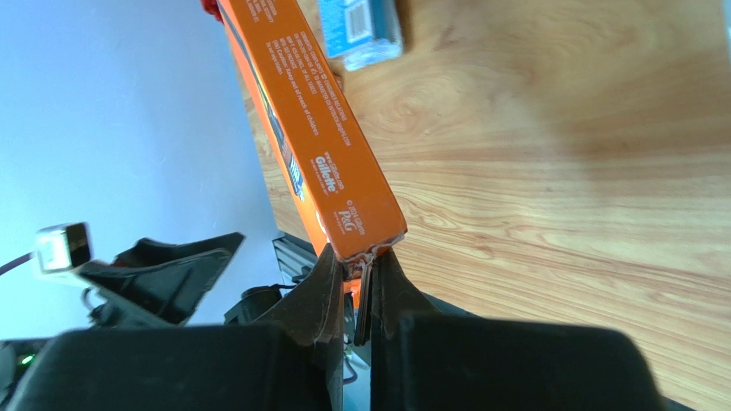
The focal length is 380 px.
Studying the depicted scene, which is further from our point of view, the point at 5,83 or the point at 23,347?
the point at 5,83

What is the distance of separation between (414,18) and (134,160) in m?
0.662

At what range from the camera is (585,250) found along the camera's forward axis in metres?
0.203

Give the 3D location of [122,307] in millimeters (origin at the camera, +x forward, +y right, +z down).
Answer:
(332, -216, 90)

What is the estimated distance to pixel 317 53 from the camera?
0.129m

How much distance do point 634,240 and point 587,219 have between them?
0.075 ft

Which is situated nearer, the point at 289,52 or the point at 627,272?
the point at 289,52

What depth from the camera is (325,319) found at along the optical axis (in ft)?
0.246

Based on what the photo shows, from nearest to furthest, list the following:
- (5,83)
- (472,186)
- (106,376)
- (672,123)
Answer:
(106,376) < (672,123) < (472,186) < (5,83)

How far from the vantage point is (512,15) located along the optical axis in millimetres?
202

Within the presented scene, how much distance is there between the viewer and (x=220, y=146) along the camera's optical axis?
78.7 cm

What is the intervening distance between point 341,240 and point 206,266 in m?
0.285

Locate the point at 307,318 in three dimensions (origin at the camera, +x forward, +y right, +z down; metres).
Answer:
(0.076, -0.012, 0.023)

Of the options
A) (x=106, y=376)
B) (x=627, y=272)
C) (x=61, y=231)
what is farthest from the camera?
(x=61, y=231)

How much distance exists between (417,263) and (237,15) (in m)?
0.271

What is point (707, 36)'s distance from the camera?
0.139m

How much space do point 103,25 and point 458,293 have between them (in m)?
0.770

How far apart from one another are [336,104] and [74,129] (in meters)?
0.762

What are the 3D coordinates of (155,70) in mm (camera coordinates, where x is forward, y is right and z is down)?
(720, -404, -260)

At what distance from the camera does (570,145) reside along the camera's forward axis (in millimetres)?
194

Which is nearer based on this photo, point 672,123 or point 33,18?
point 672,123

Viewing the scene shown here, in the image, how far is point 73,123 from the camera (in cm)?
67.1

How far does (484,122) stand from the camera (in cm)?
23.9
